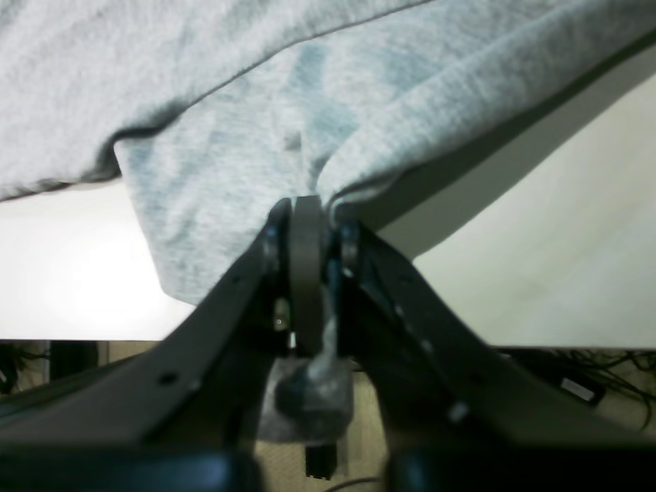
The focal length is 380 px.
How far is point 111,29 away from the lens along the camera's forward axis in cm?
18.8

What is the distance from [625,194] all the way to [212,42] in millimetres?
170

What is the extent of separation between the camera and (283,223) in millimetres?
99

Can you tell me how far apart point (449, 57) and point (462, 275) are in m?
0.073

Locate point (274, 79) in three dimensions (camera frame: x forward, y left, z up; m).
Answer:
(0.153, 0.022, 0.067)

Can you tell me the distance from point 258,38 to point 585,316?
0.161 m

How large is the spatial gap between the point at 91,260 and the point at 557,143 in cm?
21.3

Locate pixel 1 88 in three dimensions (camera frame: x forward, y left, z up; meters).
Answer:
(0.216, 0.183, 0.089)

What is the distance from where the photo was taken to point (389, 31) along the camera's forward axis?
0.128 m

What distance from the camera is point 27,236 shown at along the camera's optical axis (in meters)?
0.211

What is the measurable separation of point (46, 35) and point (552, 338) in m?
0.279

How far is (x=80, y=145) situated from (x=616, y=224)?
231mm

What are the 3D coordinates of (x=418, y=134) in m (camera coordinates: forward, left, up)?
(0.108, -0.026, 0.032)

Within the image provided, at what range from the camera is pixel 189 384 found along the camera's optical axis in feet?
0.188

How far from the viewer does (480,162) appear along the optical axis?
0.129 meters

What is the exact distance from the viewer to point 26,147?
0.207m

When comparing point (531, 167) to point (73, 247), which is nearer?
point (531, 167)

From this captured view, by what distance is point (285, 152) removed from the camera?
145mm

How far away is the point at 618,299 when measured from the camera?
11.5 centimetres

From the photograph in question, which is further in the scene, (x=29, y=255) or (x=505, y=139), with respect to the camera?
(x=29, y=255)

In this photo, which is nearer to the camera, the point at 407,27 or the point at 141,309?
the point at 407,27
